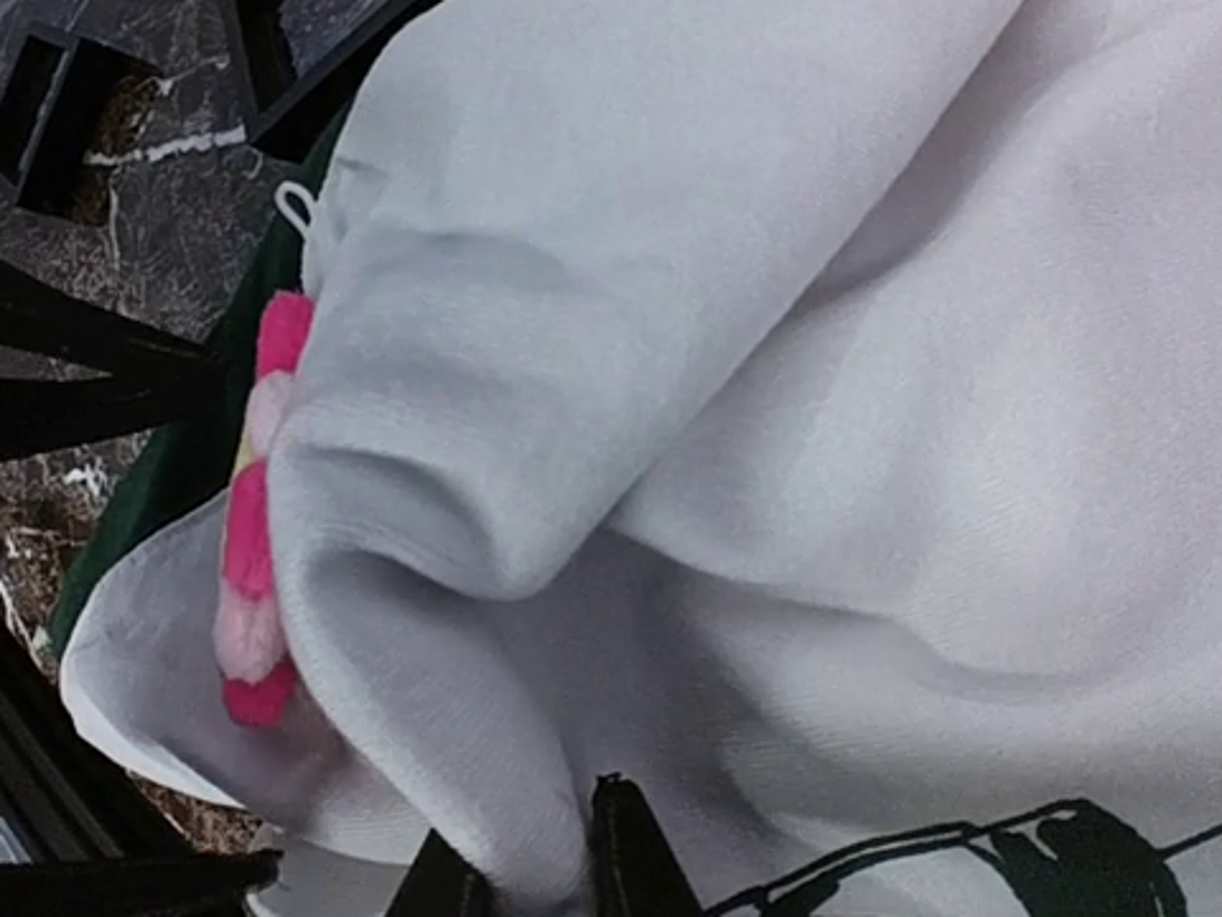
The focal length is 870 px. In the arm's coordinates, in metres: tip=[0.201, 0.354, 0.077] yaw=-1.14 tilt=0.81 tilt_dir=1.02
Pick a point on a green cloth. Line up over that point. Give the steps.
Green cloth: at (187, 462)
Spot straight below the gripper: (728, 720)
Error right in the picture ≈ -0.128 m
Error up in the picture ≈ 0.052 m
Picture right, in the arm's axes = (cos(yaw), sin(yaw)) = (cos(-1.14), sin(-1.14)) = (0.418, -0.909)
Picture up, in the arm's axes = (-sin(yaw), cos(yaw)) = (0.909, 0.418)
Move = error right × picture right + error up × picture up = -0.128 × (0.418, -0.909) + 0.052 × (0.909, 0.418) = (-0.006, 0.138) m
Goal = tip + move = (0.201, 0.354) + (-0.006, 0.138) = (0.195, 0.492) m
Distance to move = √((-0.006)² + 0.138²) = 0.138 m
Lined up before the move (within 0.02 m)? 0.138 ≥ 0.02, so no
